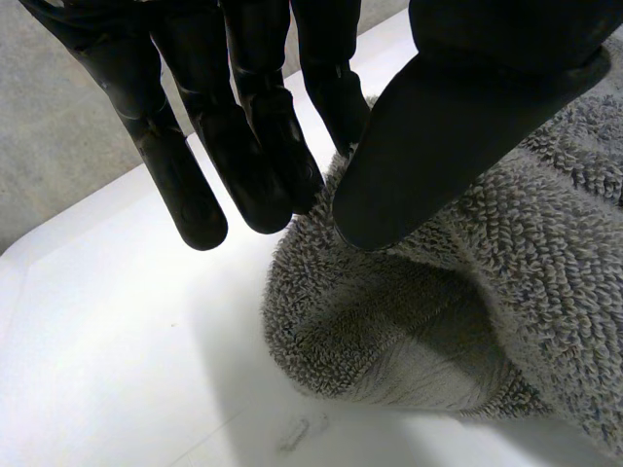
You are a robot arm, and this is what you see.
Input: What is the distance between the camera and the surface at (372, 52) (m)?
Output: 0.617 m
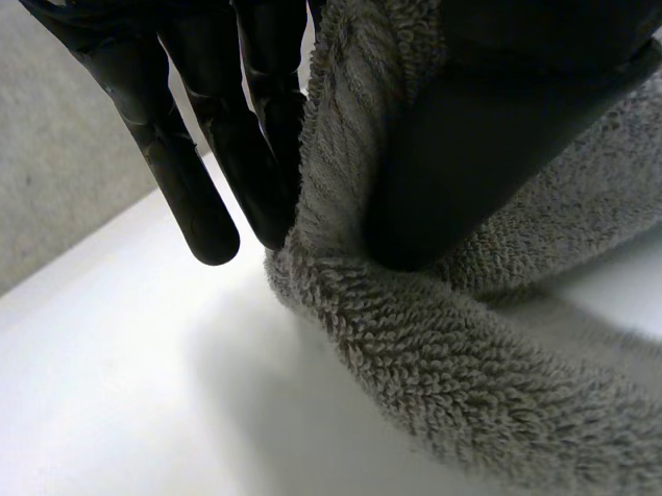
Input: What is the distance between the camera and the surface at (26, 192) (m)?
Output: 0.533 m
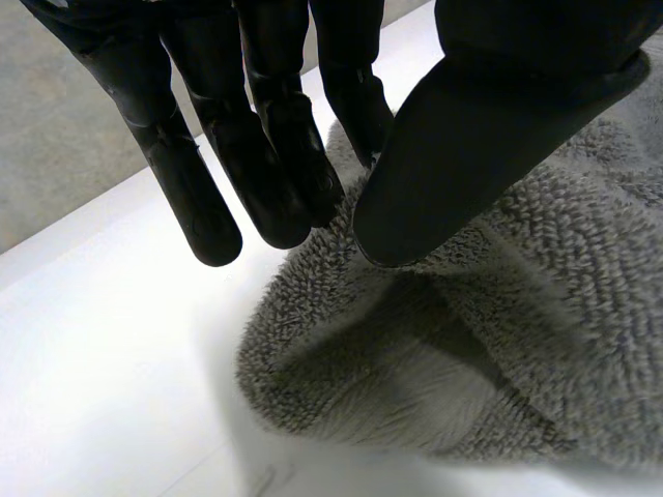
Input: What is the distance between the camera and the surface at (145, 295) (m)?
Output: 0.314 m
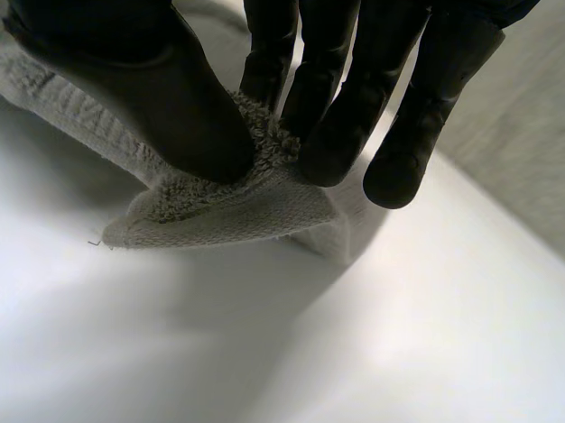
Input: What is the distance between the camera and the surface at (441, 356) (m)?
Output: 0.278 m
